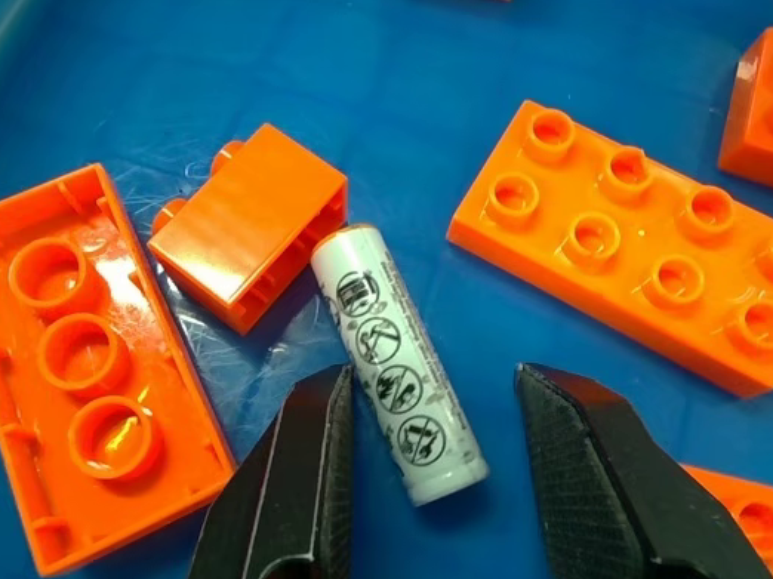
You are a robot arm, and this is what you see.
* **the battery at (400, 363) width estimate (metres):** 0.013
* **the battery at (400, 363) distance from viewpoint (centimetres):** 9.4
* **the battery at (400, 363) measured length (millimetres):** 47
